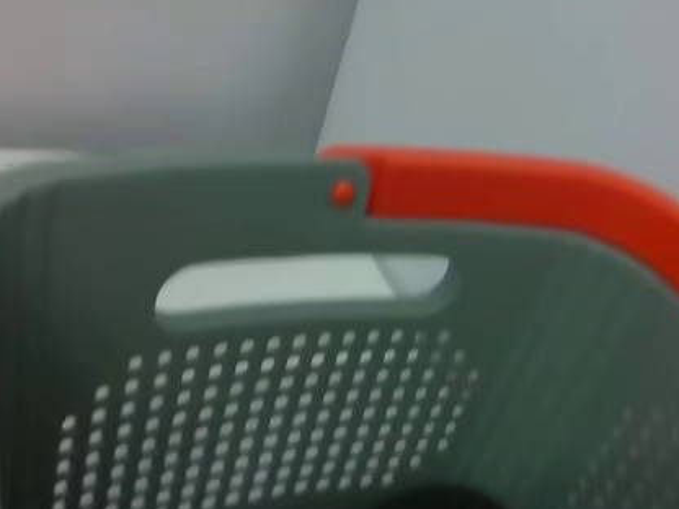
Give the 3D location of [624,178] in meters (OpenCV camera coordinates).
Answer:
(0.103, -0.027, 0.354)

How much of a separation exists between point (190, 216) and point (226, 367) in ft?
0.238

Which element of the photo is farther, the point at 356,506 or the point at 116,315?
the point at 356,506

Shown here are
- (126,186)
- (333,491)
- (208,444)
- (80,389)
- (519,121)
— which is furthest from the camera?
(519,121)

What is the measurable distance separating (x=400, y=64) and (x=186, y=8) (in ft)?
0.424

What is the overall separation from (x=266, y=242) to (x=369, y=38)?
34.0cm

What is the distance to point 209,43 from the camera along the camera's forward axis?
0.617 m

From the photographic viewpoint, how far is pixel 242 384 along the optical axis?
357 mm

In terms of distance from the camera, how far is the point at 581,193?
13.86 inches

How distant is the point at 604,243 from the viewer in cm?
35.7

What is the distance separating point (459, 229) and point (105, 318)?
0.402ft

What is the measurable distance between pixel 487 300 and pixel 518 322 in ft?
0.064

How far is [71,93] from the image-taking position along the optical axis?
1.983 ft

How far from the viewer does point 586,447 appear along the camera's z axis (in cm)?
39.1

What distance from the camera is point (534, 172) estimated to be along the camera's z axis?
34.3 cm

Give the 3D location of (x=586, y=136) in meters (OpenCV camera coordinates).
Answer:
(0.116, -0.056, 0.463)

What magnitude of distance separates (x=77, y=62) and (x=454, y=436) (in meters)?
0.324

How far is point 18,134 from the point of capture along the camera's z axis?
610mm

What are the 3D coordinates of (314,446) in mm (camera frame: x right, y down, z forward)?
(-10, 77, 393)

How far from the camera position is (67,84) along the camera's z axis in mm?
599

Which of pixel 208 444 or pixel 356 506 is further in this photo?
pixel 356 506

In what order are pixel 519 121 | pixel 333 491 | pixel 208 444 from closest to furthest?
pixel 208 444 < pixel 333 491 < pixel 519 121

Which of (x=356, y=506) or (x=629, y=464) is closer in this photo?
(x=629, y=464)
